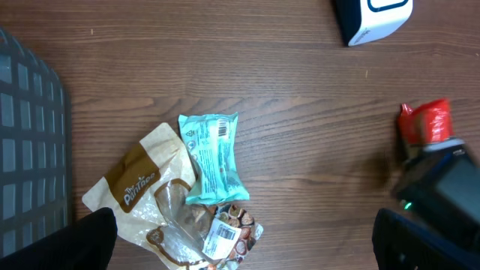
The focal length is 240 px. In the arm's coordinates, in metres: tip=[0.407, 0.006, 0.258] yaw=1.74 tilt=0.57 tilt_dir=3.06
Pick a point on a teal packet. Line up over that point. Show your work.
Teal packet: pixel (207, 130)
Going straight down, the gripper lands at: (212, 178)
Gap right in the image ≈ -0.007 m
Gap up in the image ≈ 0.064 m
Image right, in the arm's axes = (cos(yaw), sin(yaw)) = (cos(1.74), sin(1.74)) = (-0.168, 0.986)
Image up, in the arm's axes = (-sin(yaw), cos(yaw)) = (-0.986, -0.168)
Move = gap right × image right + gap up × image up = -0.007 × (-0.168, 0.986) + 0.064 × (-0.986, -0.168) = (-0.062, -0.018) m
Target = tip + move = (0.407, 0.006) + (-0.062, -0.018) = (0.345, -0.012) m
Distance to move = √((-0.062)² + (-0.018)²) = 0.065 m
Already lined up (within 0.02 m)? 0.065 ≥ 0.02, so no
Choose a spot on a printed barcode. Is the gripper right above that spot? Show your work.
Printed barcode: pixel (227, 233)
Going straight down, the gripper lands at: (212, 178)
Gap right in the image ≈ 0.021 m
Gap up in the image ≈ -0.069 m
Image right, in the arm's axes = (cos(yaw), sin(yaw)) = (cos(1.74), sin(1.74)) = (-0.168, 0.986)
Image up, in the arm's axes = (-sin(yaw), cos(yaw)) = (-0.986, -0.168)
Move = gap right × image right + gap up × image up = 0.021 × (-0.168, 0.986) + (-0.069) × (-0.986, -0.168) = (0.065, 0.032) m
Target = tip + move = (0.407, 0.006) + (0.065, 0.032) = (0.472, 0.038) m
Distance to move = √(0.065² + 0.032²) = 0.072 m
Lined up (within 0.02 m)? 0.072 ≥ 0.02, so no
